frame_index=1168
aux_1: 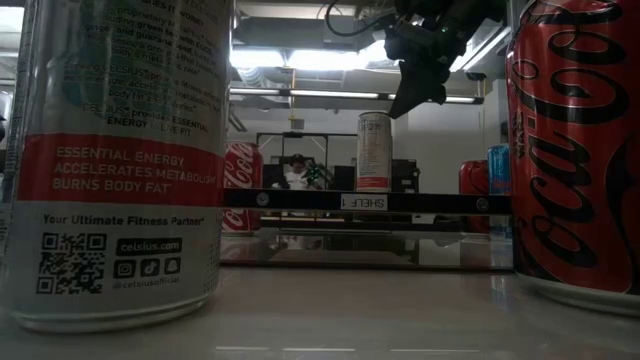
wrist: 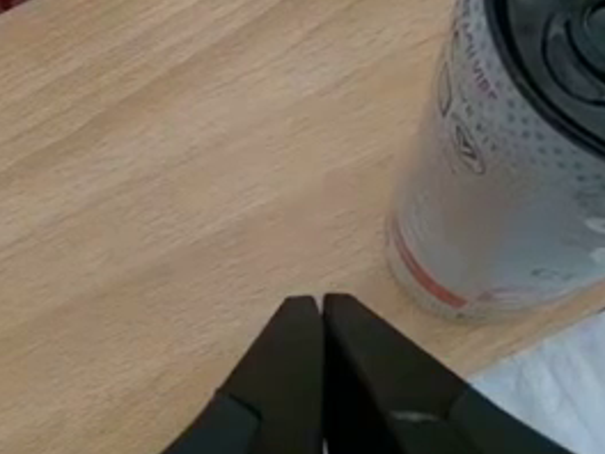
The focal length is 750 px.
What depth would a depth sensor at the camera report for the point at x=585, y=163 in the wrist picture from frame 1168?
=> Close to 10.8 cm.
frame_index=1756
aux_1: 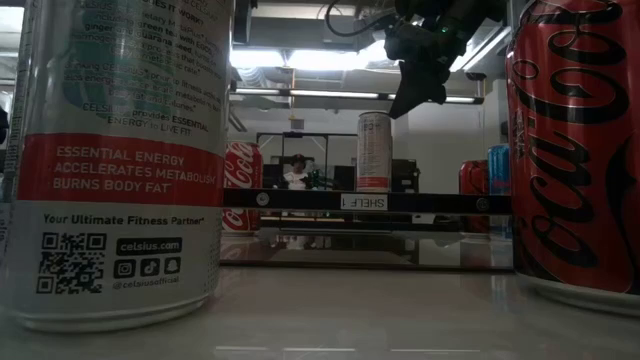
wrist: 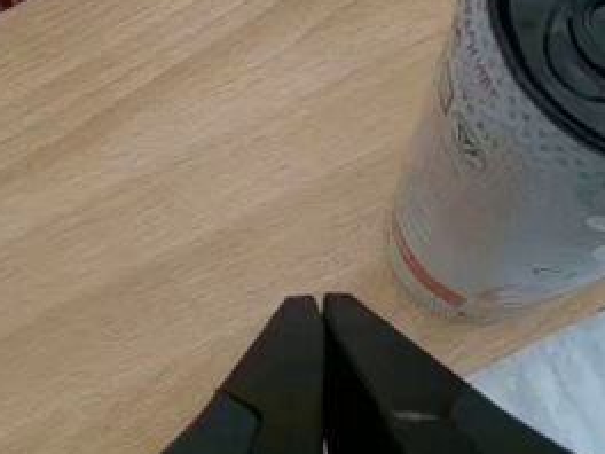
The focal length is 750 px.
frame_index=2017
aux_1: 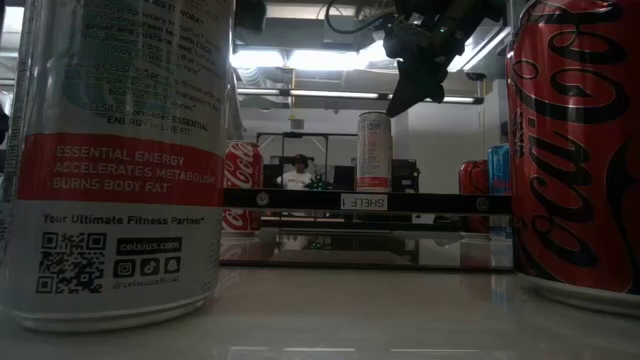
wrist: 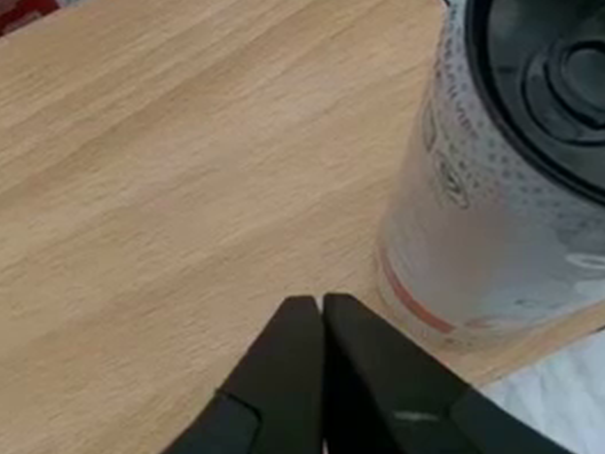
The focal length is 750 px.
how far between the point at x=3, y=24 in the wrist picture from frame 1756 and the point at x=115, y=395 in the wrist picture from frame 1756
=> The distance is about 14.7 cm.
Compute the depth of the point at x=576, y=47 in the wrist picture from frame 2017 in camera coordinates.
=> 11.3 cm.
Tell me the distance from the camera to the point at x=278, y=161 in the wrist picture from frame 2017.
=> Close to 26.7 cm.
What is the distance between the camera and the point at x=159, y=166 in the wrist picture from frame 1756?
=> About 26.2 cm.
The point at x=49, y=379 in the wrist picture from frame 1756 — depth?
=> I'd say 24.6 cm.
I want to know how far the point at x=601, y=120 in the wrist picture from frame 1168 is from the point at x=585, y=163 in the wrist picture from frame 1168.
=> roughly 0.6 cm
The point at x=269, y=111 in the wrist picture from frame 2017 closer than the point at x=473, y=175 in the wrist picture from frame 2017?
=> no
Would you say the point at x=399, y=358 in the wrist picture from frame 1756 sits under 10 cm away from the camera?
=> yes
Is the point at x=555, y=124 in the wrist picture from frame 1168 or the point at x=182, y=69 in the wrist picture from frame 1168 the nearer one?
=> That's the point at x=555, y=124 in the wrist picture from frame 1168.
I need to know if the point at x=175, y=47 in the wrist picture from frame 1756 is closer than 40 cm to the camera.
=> yes
